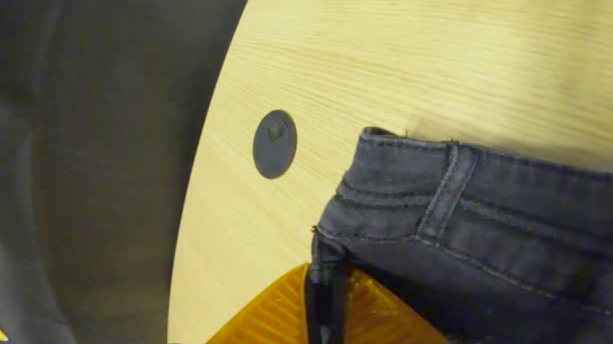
**Question:** Give the depth of the jeans at (532, 246) relative to the camera. Use a full sentence.
**Answer:** From the viewpoint of this photo, the jeans at (532, 246) is 97mm away.

**Question:** I'm wondering how far the surface at (365, 296) is from the jeans at (532, 246). Use a full sentence.
**Answer:** The estimated distance from the surface at (365, 296) to the jeans at (532, 246) is 68mm.

**Question:** Give the depth of the surface at (546, 220) relative to the camera. Use a full sentence.
**Answer:** The distance from the camera to the surface at (546, 220) is 95mm.

**Question:** Let me check the distance from the surface at (256, 227) to the waist at (371, 206). Use a full sentence.
**Answer:** In the real scene, the surface at (256, 227) and the waist at (371, 206) are separated by 144mm, point to point.

**Question:** Is the waist at (371, 206) set back farther from the camera than the surface at (515, 329)? Write 1 for yes and 0 for no.
**Answer:** 1

**Question:** Quick check: how far is the surface at (370, 73) from the surface at (515, 329)? Use a full sentence.
**Answer:** The surface at (370, 73) and the surface at (515, 329) are 174mm apart.

**Question:** Need the closer of the surface at (370, 73) and the surface at (256, 227) to the camera. Use a full sentence.
**Answer:** Of the surface at (370, 73) and the surface at (256, 227), the lower depth value goes to the surface at (370, 73).

